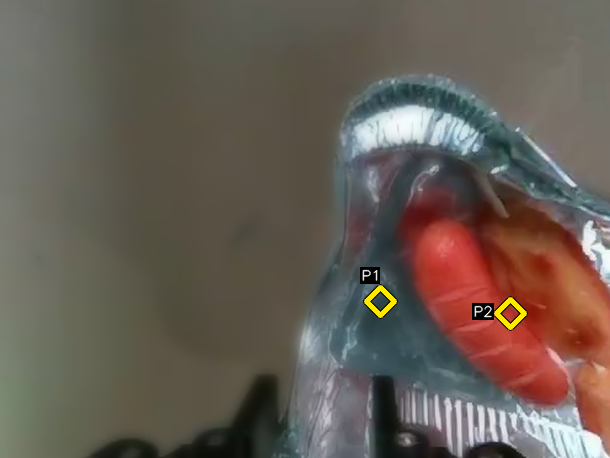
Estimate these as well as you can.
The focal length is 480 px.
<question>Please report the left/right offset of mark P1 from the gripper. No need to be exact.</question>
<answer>right by 2 centimeters</answer>
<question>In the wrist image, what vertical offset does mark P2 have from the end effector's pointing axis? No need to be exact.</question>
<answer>up by 2 centimeters</answer>
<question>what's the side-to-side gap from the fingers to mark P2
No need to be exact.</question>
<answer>right by 7 centimeters</answer>
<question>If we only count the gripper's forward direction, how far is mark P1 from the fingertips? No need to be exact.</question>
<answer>about 3 centimeters</answer>
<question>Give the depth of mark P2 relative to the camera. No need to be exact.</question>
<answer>about 18 centimeters</answer>
